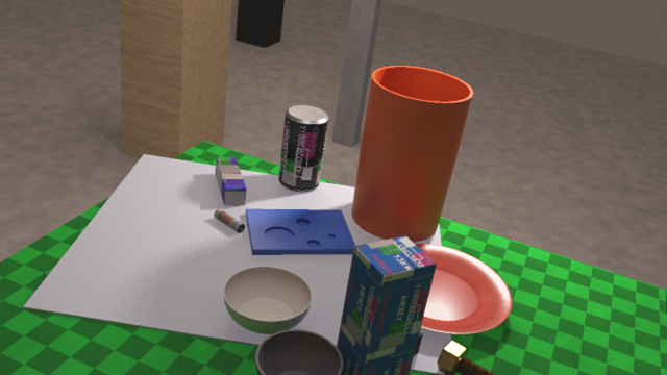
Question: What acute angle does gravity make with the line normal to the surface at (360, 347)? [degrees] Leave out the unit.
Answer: 90

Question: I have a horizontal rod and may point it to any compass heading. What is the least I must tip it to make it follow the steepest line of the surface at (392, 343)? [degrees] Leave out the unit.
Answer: 90

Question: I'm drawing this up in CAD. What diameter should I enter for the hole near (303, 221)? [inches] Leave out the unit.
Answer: 0.8

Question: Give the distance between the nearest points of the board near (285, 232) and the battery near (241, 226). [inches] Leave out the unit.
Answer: 0.2

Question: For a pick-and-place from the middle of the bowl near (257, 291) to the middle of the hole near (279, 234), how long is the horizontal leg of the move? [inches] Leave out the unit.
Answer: 6.7

